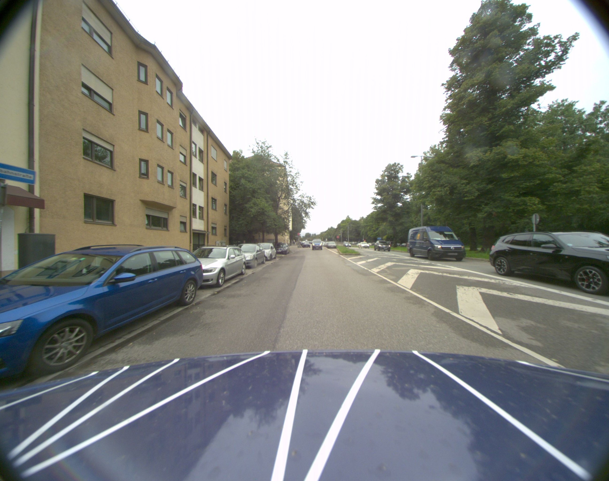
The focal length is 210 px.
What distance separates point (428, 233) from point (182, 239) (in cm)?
1890

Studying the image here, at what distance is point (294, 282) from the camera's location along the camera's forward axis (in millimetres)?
8780

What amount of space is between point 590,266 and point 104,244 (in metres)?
17.4

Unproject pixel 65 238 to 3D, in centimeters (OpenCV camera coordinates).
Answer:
(-947, -16, 843)

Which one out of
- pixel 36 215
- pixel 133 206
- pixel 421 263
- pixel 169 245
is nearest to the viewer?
pixel 36 215

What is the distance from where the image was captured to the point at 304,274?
1093 cm

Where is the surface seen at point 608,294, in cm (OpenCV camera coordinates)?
(835, 143, 590)

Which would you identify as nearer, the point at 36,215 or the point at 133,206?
the point at 36,215

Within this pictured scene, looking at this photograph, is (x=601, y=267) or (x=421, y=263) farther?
(x=421, y=263)

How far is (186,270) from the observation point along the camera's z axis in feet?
17.9

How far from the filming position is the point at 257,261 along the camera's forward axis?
1317 centimetres

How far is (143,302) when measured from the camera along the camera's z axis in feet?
12.7

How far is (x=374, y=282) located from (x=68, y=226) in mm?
12346

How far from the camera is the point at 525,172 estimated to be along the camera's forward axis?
16.8 metres

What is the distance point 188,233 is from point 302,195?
23.3 metres

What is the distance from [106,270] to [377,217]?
4322 centimetres

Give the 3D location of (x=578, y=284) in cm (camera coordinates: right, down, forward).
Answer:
(725, 110, 568)

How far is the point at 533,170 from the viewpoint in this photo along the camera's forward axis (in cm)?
1754

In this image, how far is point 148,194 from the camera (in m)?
12.6

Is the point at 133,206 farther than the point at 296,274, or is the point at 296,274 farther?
the point at 133,206

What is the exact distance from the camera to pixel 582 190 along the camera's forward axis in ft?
42.5

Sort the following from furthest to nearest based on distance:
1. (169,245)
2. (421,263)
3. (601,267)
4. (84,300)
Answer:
(169,245), (421,263), (601,267), (84,300)

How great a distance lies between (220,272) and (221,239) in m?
19.2
